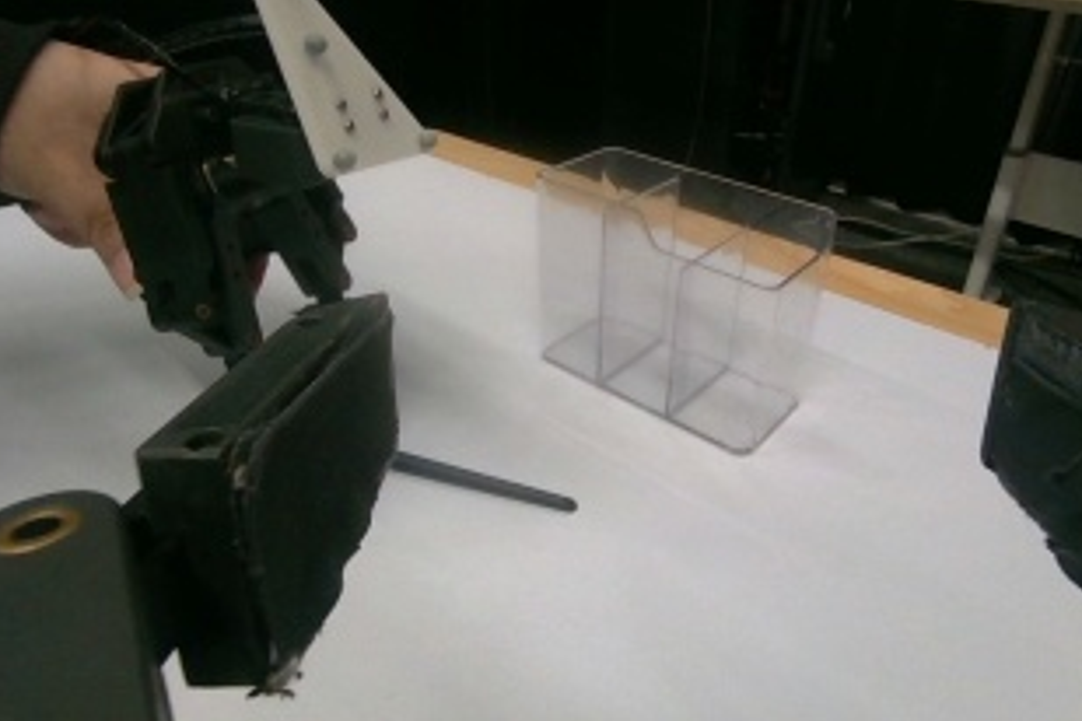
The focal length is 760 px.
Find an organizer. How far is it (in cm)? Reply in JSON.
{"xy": [649, 323], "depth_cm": 34.5}
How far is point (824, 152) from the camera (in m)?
2.325
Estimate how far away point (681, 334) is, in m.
0.336
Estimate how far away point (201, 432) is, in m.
0.064
